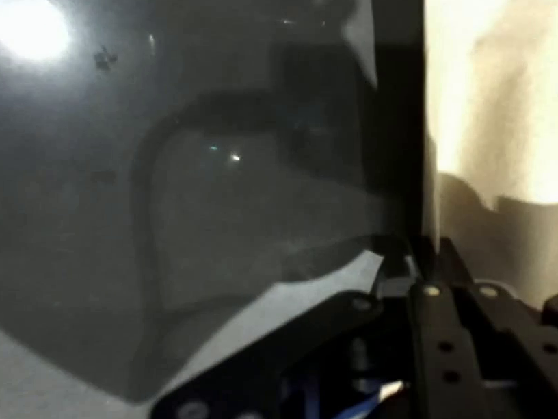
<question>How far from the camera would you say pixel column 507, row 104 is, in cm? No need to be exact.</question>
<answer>Its depth is about 16 cm.</answer>
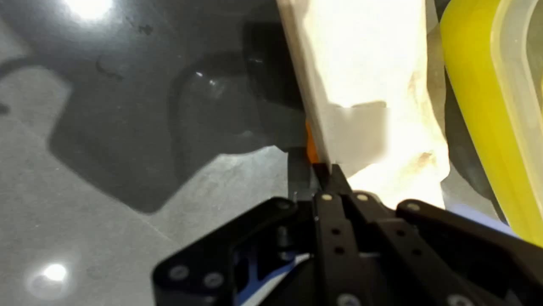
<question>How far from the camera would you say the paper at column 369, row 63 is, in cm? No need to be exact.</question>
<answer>Its depth is about 17 cm.</answer>
